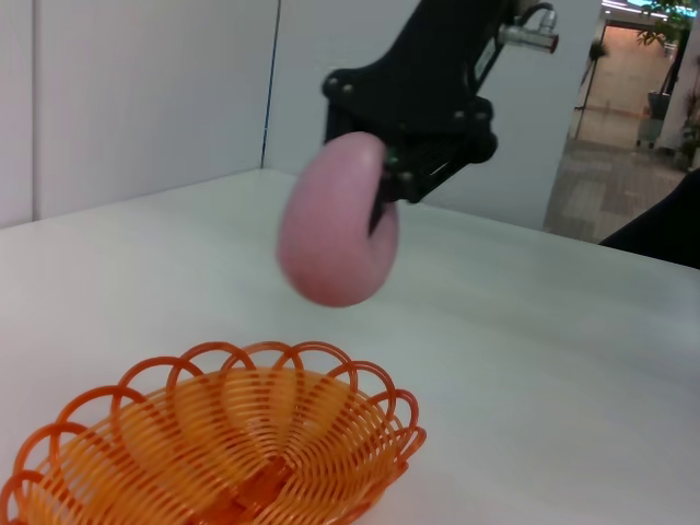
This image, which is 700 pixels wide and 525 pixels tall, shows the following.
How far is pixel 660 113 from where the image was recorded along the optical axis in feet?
11.43

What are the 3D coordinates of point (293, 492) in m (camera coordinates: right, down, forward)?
(-0.020, 0.095, 0.281)

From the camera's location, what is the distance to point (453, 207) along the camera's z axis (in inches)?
32.08

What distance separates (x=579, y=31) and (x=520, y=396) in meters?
0.49

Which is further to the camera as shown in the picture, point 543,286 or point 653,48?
point 653,48

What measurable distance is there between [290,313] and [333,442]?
0.16 meters

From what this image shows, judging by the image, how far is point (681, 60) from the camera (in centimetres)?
338.6

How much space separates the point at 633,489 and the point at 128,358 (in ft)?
0.88

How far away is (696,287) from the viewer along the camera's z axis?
654 millimetres

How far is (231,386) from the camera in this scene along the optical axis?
0.31 metres

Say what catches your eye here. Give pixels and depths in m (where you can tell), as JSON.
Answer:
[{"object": "peach", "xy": [337, 234]}, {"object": "basket", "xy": [220, 443], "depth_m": 0.293}]

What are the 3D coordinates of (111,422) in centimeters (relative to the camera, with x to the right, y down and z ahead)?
(-9.2, 6.2, 26.7)

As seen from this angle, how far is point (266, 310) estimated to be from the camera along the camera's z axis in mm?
456

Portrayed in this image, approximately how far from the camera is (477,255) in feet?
2.14

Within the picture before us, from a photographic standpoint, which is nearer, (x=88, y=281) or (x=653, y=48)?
(x=88, y=281)

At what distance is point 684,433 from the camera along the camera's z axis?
15.01 inches

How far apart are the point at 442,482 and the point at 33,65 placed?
1.428 feet

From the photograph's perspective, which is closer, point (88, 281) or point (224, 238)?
point (88, 281)
